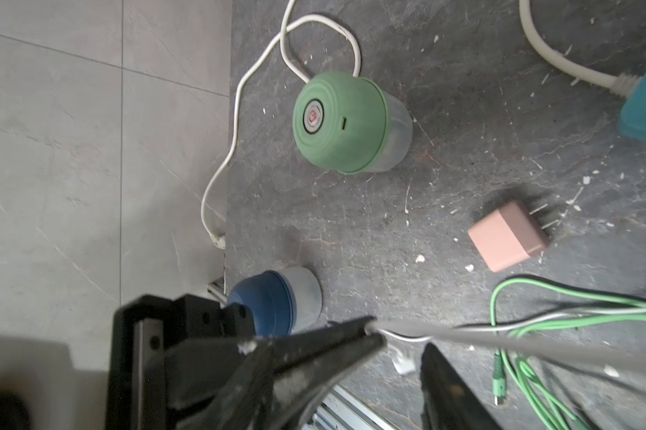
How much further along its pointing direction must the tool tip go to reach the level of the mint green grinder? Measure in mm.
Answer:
168
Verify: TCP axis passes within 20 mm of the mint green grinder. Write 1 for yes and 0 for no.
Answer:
0
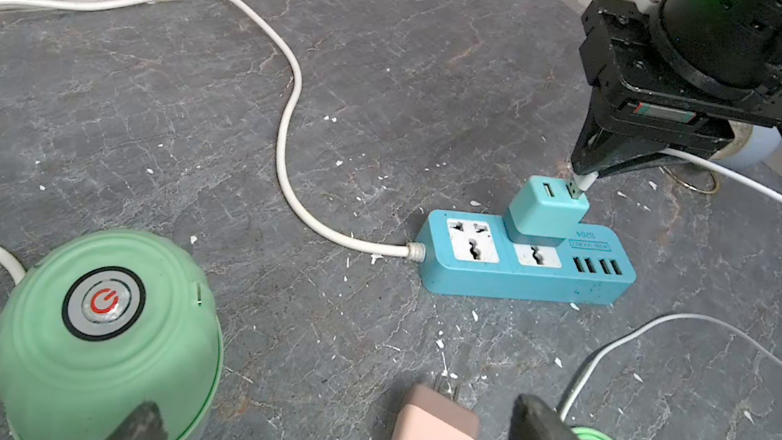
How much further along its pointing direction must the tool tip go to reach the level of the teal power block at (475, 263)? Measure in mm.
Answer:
210
